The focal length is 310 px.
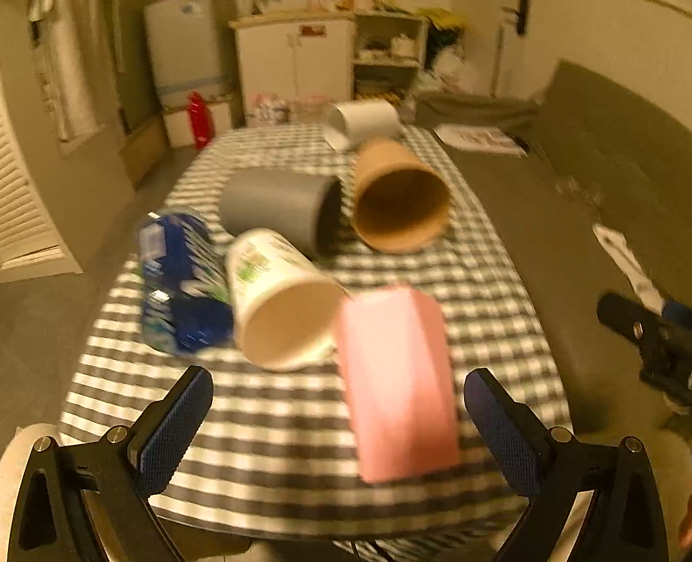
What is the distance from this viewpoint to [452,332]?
21.8 centimetres

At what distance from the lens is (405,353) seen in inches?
5.73

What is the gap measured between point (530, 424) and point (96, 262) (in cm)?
144.1

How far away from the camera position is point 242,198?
0.787 ft

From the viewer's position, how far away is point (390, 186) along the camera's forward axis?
31.8 cm

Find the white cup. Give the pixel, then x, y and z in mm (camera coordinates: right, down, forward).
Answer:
[281, 301], at (-35, 11, 166)

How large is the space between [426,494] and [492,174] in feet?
3.014

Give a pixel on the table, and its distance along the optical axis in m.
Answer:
(269, 440), 0.162 m

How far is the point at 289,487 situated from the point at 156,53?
2.180 meters

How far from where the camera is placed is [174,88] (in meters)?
1.439

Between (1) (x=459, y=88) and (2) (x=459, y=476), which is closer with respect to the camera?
(2) (x=459, y=476)

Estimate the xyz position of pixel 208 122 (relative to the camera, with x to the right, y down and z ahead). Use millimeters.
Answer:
(-859, -1007, 1613)

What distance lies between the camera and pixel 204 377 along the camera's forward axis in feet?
0.314

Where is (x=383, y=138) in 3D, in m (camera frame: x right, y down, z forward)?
(0.058, -0.217, 0.430)

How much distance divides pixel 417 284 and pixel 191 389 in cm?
20.0

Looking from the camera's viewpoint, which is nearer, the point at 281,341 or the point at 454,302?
the point at 281,341

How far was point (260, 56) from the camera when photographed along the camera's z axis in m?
1.480

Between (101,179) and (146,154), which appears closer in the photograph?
(101,179)

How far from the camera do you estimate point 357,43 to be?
1.640m

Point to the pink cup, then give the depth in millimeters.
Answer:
[399, 385], 139 millimeters
